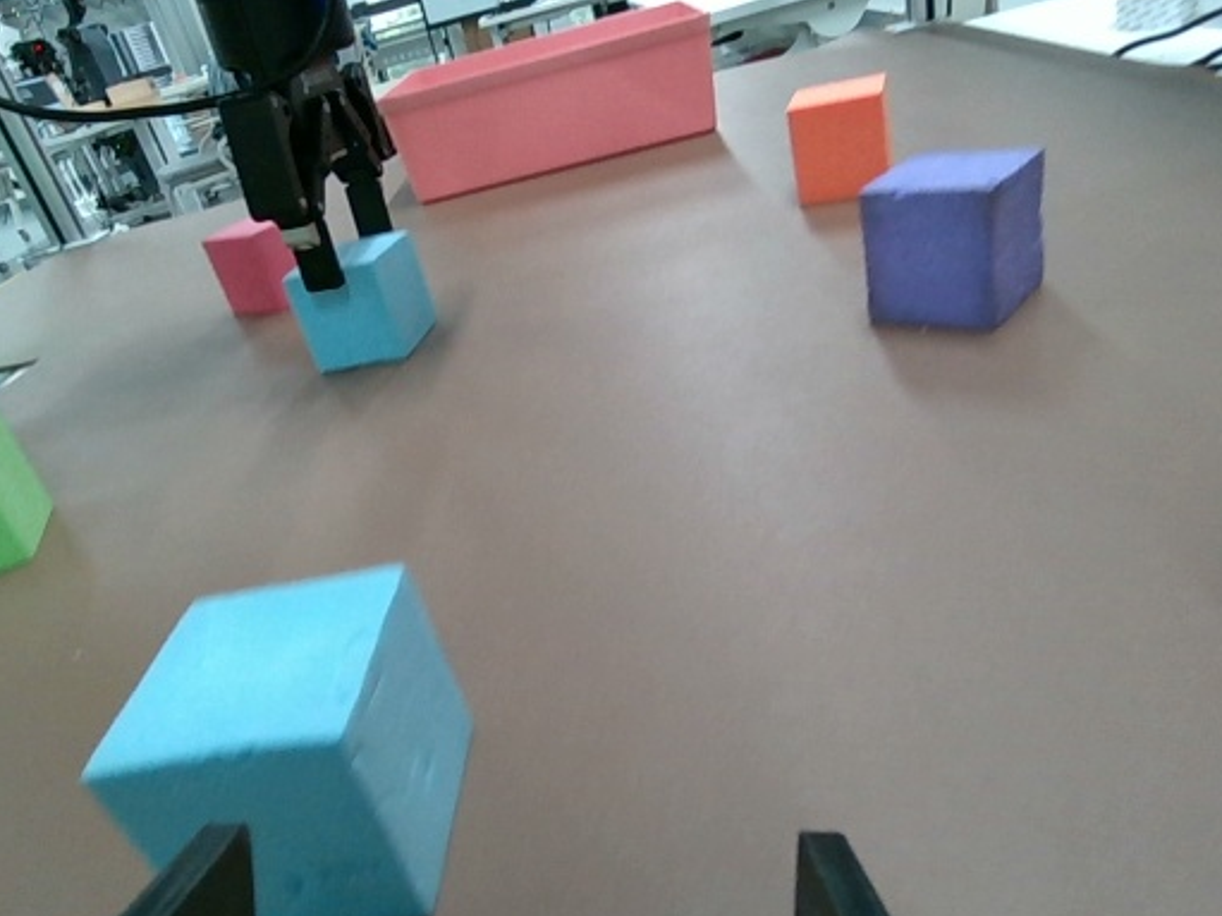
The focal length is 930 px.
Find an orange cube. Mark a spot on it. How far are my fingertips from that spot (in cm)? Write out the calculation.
Where the fingertips would meet: at (533, 850), depth ≈ 16.4 cm
Orange cube: at (840, 144), depth ≈ 60.1 cm
Ahead = object depth - fingertip depth = 60.1 - 16.4 = 43.7 cm
Right of the fingertips ≈ 17.1 cm
Down from the fingertips ≈ -30.0 cm
Total distance = sqrt(ahead^2 + right^2 + down^2) = sqrt(43.7^2 + 17.1^2 + (-30.0)^2) = 55.7 cm
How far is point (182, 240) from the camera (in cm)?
106.4
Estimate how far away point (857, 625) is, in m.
0.267
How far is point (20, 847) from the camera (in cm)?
26.9
